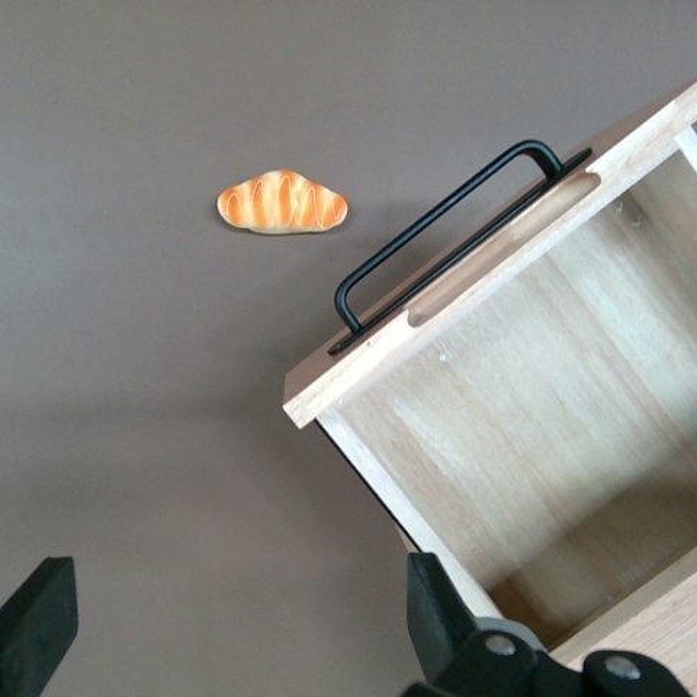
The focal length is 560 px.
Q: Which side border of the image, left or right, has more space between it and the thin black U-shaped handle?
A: left
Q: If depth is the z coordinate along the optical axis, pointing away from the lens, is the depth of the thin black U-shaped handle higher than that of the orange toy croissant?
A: no
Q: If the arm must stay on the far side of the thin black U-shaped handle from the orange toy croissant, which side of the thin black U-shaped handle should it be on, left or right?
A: right
